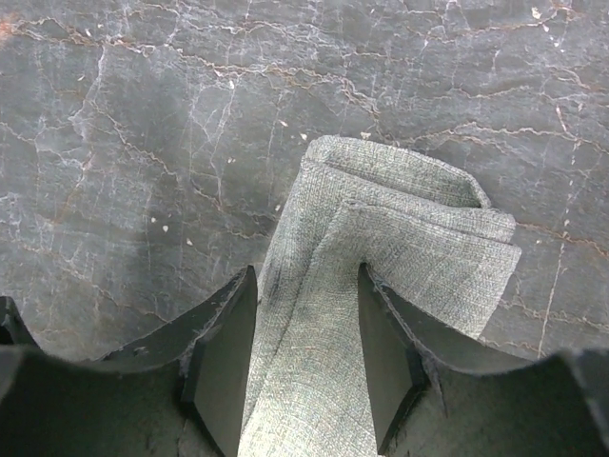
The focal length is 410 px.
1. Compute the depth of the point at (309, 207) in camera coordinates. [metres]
I'd say 0.16 m.
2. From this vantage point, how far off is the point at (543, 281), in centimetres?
That's 16 cm.
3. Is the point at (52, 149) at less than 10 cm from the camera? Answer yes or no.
no
